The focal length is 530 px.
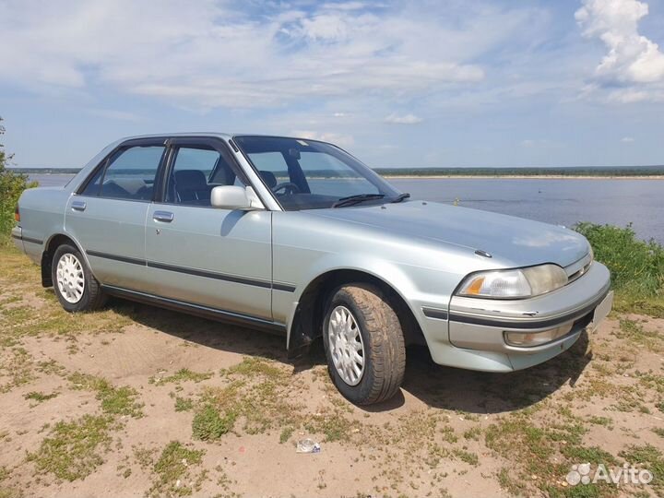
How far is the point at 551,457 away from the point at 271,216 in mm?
2189

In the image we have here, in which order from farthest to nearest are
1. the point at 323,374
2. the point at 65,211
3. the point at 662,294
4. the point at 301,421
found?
the point at 662,294
the point at 65,211
the point at 323,374
the point at 301,421

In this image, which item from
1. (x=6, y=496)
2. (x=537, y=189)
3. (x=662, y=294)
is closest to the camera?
(x=6, y=496)

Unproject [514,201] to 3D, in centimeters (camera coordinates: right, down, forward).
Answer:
(1110, -289, 3259)

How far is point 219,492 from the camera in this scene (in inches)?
100

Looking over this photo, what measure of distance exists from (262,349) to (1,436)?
1834 millimetres

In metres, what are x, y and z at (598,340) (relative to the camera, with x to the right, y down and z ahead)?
(2.19, 0.75, 4.40)

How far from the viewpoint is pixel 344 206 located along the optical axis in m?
3.89

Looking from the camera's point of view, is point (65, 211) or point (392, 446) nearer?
point (392, 446)

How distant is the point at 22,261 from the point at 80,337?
172 inches

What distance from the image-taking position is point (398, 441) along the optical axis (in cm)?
295

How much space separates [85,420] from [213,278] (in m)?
1.23

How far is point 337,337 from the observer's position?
3.43 m

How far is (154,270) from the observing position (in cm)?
426

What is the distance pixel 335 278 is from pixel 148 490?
163cm

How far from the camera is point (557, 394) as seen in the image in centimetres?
346

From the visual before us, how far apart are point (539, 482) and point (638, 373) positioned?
5.50 ft

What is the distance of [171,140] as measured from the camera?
4.43 meters

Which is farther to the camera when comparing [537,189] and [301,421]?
[537,189]

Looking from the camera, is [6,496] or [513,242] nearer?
[6,496]

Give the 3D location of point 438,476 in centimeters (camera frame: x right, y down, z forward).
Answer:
(53, 113, 265)

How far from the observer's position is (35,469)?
2699 mm

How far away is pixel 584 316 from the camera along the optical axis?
3.24 meters
